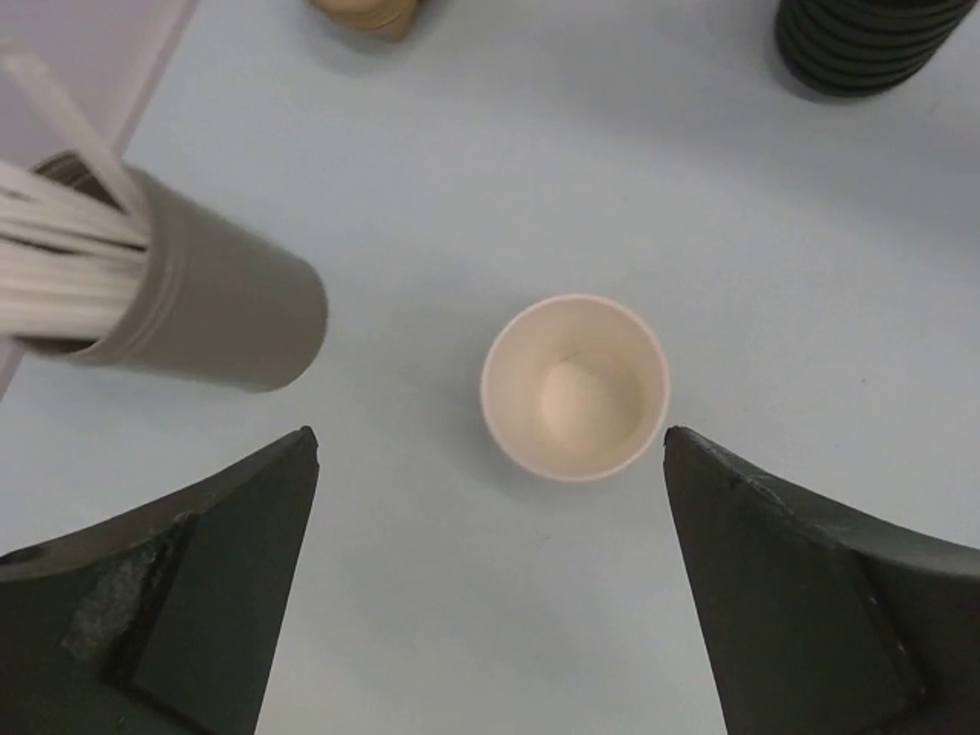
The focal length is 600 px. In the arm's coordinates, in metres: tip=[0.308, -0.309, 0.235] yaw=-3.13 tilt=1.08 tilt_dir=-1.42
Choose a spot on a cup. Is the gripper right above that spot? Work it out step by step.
Cup: pixel (576, 378)
Spot straight below the gripper: (576, 461)
Error right in the picture: about -0.004 m
Error up in the picture: about 0.052 m
Picture right, in the arm's axes = (cos(yaw), sin(yaw)) = (cos(-3.13), sin(-3.13)) = (-1.000, -0.012)
Picture up, in the arm's axes = (-sin(yaw), cos(yaw)) = (0.012, -1.000)
Move = error right * picture right + error up * picture up = -0.004 * (-1.000, -0.012) + 0.052 * (0.012, -1.000) = (0.005, -0.052) m
Goal = tip + move = (0.308, -0.309) + (0.005, -0.052) = (0.313, -0.361) m
Distance to move = sqrt(0.005^2 + (-0.052)^2) = 0.052 m
Lined up (within 0.02 m)? 0.052 >= 0.02, so no
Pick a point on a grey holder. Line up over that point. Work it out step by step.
Grey holder: pixel (225, 310)
Spot straight below the gripper: (576, 461)
Error right in the picture: about -0.182 m
Error up in the picture: about 0.083 m
Picture right, in the arm's axes = (cos(yaw), sin(yaw)) = (cos(-3.13), sin(-3.13)) = (-1.000, -0.012)
Picture up, in the arm's axes = (-sin(yaw), cos(yaw)) = (0.012, -1.000)
Move = error right * picture right + error up * picture up = -0.182 * (-1.000, -0.012) + 0.083 * (0.012, -1.000) = (0.183, -0.081) m
Goal = tip + move = (0.308, -0.309) + (0.183, -0.081) = (0.491, -0.390) m
Distance to move = sqrt(0.183^2 + (-0.081)^2) = 0.200 m
Lined up to begin with (within 0.02 m)? 0.200 >= 0.02, so no
